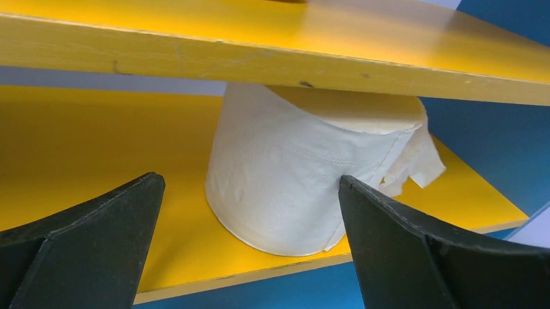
If I add a logo on one half, which half makes it overlap the part of the lowest yellow board at <61, 142>, left or right?
a) right
b) left
Answer:
b
After mirroring the image left-to-right, is the lowest yellow board at <61, 142> on the right or left side?
a) right
b) left
Answer:
a
